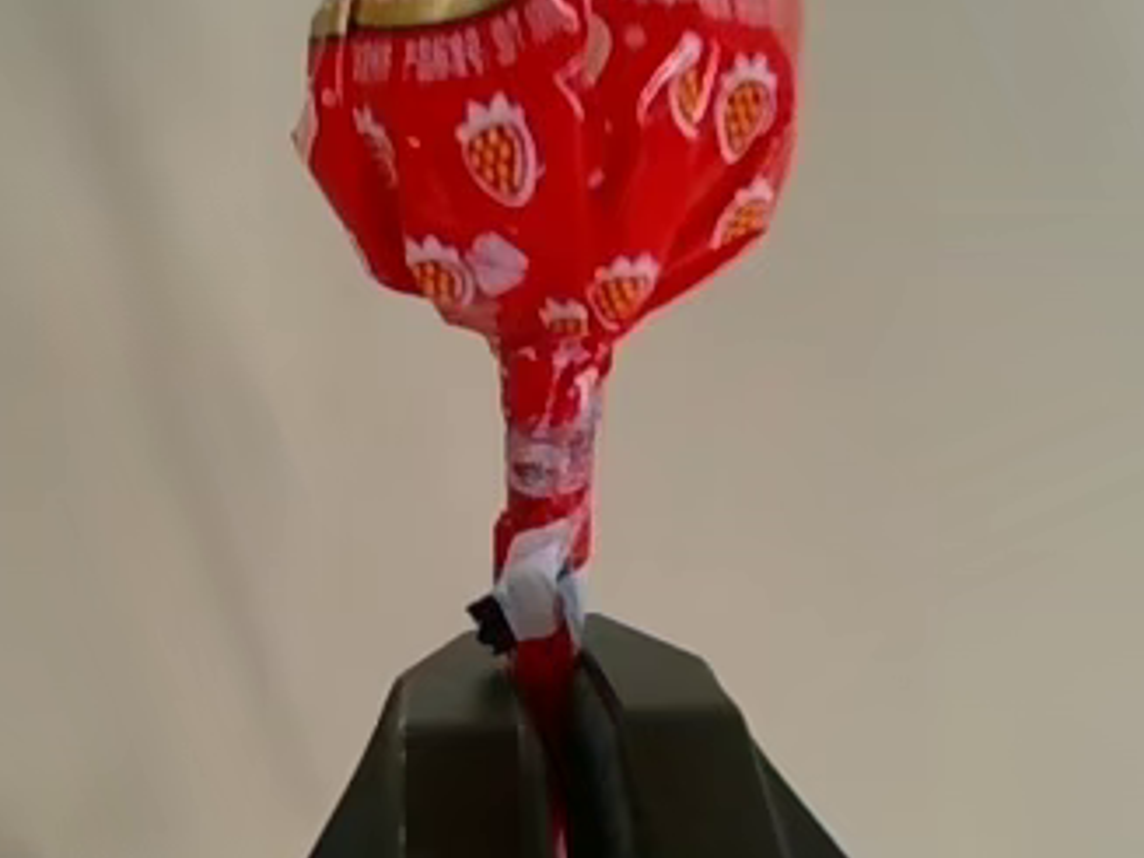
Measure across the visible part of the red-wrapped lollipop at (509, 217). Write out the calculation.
Actual span: about 2.8 cm
Edges: (302, 123), (681, 295)
Span in the image = sqrt((681 - 302)^2 + (295 - 123)^2) = 416 px
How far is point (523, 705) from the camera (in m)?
0.085
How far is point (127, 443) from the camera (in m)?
0.161
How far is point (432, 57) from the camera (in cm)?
8.6
